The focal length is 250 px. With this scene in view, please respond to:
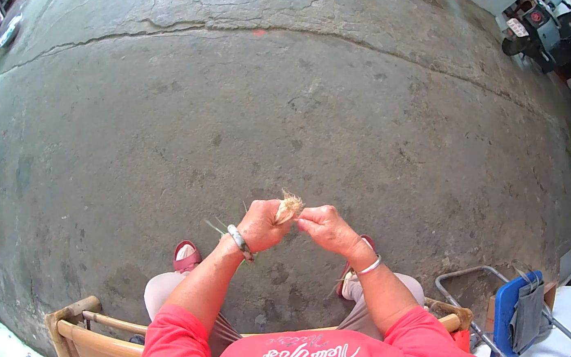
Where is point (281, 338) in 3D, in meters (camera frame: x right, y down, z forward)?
(-0.015, 0.226, 0.305)

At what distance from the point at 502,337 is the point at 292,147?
107.1 cm

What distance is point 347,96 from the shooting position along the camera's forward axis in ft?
3.34

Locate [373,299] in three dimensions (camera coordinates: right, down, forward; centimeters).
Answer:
(14.7, 21.6, 38.8)

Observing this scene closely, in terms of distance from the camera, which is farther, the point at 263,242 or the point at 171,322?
the point at 263,242

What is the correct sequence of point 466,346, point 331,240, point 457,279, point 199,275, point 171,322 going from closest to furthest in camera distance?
point 171,322, point 199,275, point 331,240, point 466,346, point 457,279

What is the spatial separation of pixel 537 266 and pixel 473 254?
917 mm

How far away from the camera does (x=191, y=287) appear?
13.71 inches

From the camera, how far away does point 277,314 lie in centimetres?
80.9

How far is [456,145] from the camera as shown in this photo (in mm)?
1068

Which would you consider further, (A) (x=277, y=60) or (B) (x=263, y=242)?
(A) (x=277, y=60)

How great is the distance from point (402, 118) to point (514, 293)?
91.0 centimetres

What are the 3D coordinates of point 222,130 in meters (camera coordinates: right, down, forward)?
(-0.237, -0.173, 0.909)

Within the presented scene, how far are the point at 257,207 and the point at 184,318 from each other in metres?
0.22

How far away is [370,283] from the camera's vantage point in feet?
1.29

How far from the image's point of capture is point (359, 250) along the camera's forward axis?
0.40 m

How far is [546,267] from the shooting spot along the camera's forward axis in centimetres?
107.8

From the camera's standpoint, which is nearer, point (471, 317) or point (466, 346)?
point (466, 346)

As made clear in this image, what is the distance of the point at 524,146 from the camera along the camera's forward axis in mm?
1223

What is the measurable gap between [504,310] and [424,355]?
67.0 cm

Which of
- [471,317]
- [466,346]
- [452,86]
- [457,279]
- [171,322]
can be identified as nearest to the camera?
[171,322]

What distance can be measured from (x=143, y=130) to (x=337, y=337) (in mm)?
916

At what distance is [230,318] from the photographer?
79.1cm
